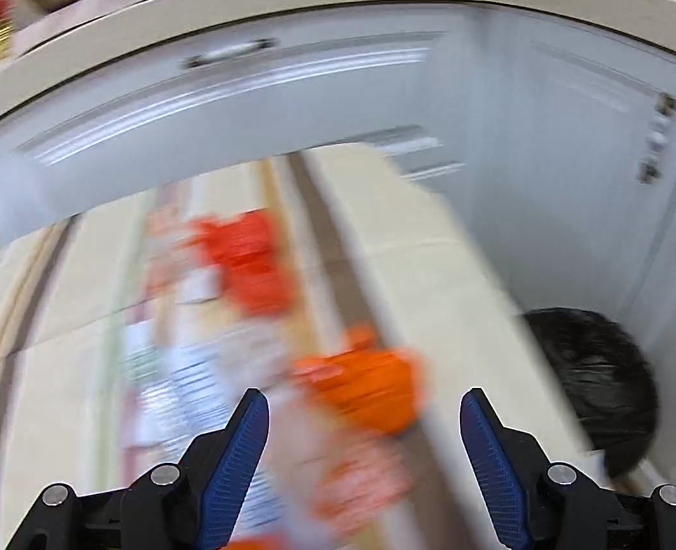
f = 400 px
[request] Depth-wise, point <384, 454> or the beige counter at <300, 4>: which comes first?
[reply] point <384, 454>
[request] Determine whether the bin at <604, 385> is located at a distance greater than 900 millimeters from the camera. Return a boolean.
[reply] false
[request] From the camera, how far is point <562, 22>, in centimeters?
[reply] 40.6 centimeters
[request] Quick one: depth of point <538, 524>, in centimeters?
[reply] 5.9 centimeters
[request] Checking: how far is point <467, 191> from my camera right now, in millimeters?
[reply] 777 millimeters
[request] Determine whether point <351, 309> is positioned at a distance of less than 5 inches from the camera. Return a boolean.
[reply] false
